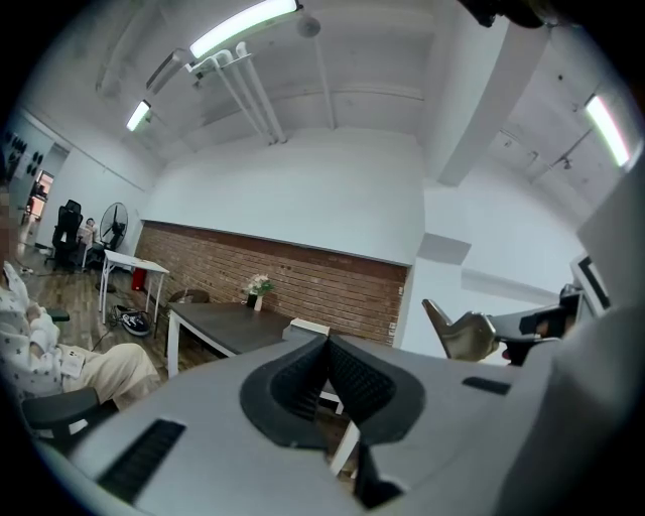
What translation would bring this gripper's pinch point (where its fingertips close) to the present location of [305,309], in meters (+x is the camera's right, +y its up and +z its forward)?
(-0.180, -0.412, 1.217)

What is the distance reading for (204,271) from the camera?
5.387 ft

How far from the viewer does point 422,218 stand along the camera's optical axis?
1184 mm

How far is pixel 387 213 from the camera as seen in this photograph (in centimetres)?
125.0

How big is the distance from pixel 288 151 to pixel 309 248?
1.292m

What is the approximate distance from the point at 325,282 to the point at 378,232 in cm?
63.9

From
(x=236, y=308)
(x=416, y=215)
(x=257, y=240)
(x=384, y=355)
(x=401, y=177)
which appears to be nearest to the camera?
(x=384, y=355)

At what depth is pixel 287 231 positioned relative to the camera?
1.383 metres

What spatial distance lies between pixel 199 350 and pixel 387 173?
2.716 metres

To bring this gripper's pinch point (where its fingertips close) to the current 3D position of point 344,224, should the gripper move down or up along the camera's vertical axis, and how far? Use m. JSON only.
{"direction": "up", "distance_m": 0.351}

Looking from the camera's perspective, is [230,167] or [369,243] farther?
[230,167]

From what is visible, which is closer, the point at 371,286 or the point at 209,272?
the point at 371,286

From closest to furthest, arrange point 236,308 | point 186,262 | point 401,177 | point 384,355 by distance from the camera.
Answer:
point 384,355 → point 236,308 → point 401,177 → point 186,262

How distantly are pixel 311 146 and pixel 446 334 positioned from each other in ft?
6.810

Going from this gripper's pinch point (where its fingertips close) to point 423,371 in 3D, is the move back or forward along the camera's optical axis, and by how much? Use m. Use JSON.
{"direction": "back", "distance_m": 0.060}

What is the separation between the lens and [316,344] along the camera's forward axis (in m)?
0.095

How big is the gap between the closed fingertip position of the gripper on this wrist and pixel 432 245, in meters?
1.189

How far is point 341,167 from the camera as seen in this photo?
1.443 meters

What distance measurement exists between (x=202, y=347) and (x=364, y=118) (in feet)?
10.625

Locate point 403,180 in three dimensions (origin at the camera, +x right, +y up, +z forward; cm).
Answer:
(76.3, 75.5, 129.2)

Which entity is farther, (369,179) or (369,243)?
(369,179)

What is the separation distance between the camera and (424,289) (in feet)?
3.320

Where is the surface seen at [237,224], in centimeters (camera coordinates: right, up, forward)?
(-96.6, 37.8, 152.6)

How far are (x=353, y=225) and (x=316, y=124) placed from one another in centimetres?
160.2

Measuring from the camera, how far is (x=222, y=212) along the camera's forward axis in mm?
1623

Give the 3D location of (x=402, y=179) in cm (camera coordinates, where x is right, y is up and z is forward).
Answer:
(75.6, 76.8, 129.7)

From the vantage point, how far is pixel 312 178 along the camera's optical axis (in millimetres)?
1470
